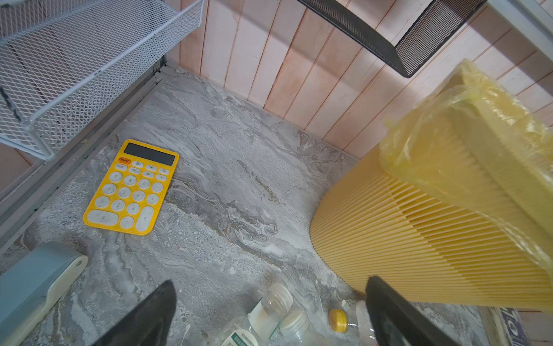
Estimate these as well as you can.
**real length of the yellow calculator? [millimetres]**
139 mm.

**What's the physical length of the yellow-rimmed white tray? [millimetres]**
Not in view.

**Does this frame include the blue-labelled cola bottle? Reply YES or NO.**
NO.

